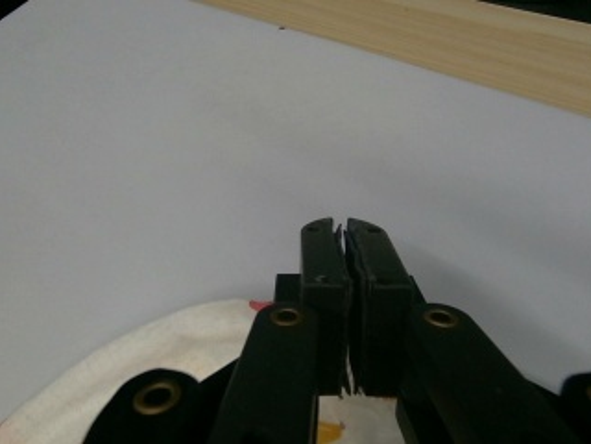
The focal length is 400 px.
From the wooden strip at <506, 56> to the cloth at <137, 356> it is 23.9 centimeters.
The camera sees the spot at <47, 415> at a depth of 13.1 centimeters.
Along the camera's viewing axis, the wooden strip at <506, 56> is 22.6 centimeters out.
In this image, the depth of the cloth at <137, 356> is roughly 12.8 centimeters.
